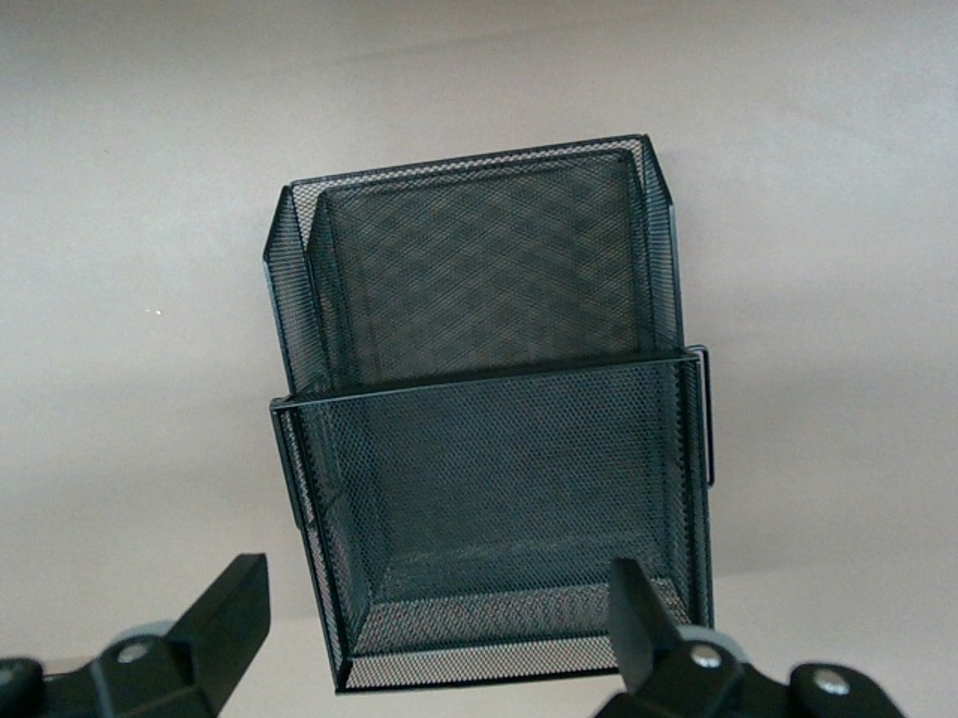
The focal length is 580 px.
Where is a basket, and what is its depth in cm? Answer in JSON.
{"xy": [494, 421], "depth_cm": 47.8}
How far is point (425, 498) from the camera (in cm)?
49.2
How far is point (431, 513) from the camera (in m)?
0.495
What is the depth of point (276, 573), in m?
0.529
